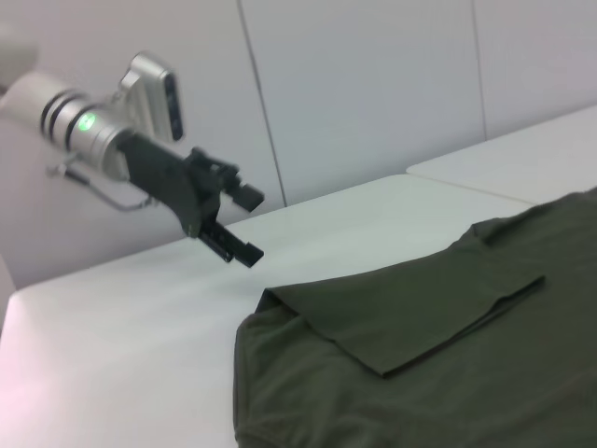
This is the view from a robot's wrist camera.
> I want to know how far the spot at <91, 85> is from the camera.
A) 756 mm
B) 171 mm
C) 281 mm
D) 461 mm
A) 756 mm
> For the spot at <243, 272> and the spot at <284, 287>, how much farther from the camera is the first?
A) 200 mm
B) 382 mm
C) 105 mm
C) 105 mm
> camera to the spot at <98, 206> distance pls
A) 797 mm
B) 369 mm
A) 797 mm
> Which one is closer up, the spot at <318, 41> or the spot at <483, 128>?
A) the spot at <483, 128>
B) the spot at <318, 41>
B) the spot at <318, 41>
